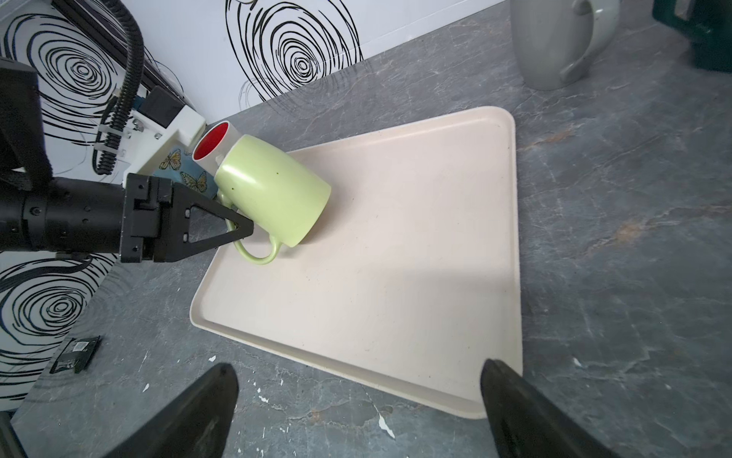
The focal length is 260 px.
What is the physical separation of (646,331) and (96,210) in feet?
1.270

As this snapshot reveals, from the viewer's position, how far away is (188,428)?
0.069 m

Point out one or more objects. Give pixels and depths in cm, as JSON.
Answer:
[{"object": "tray", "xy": [395, 258], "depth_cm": 25.0}, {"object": "green mug", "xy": [272, 187], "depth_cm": 25.3}]

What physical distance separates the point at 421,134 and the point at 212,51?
2.003 ft

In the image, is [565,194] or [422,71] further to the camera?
[422,71]

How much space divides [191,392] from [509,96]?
1.157ft

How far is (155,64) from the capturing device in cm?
70.2

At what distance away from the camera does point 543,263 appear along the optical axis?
19.1cm

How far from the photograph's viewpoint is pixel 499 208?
22.4cm

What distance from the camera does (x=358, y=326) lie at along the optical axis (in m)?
0.234

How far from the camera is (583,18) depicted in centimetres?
20.1

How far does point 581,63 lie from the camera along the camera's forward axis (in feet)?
0.745

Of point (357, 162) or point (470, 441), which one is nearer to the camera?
point (470, 441)

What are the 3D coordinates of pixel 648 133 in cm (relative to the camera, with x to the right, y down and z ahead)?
(23.0, -7.0, 20.1)

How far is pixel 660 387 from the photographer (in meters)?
0.138

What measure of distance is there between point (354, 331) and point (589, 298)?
17.5 centimetres

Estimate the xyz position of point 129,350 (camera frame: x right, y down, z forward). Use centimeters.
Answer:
(-35.0, 17.5, 38.9)

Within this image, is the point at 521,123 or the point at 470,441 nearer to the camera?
the point at 470,441
